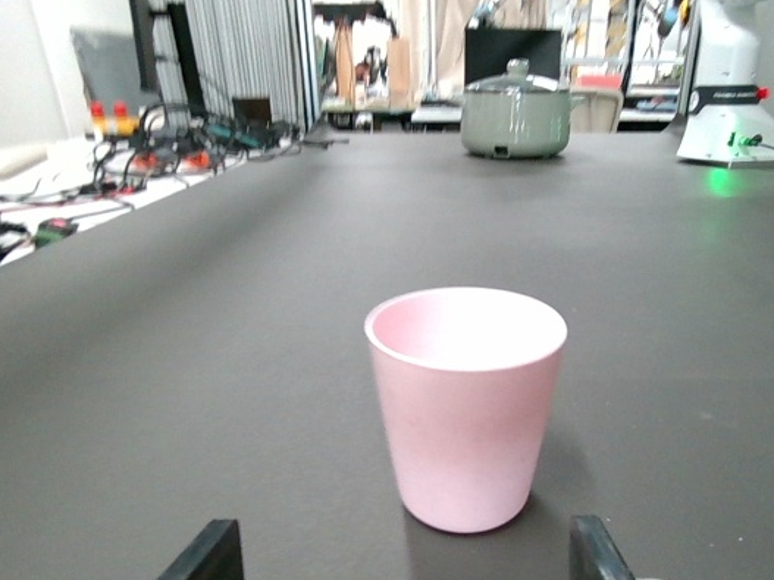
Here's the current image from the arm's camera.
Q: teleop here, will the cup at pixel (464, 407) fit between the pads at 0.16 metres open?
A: Yep
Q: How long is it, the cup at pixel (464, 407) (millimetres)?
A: Around 102 millimetres long.
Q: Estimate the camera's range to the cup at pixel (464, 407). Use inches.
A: About 7.6 inches from the camera.
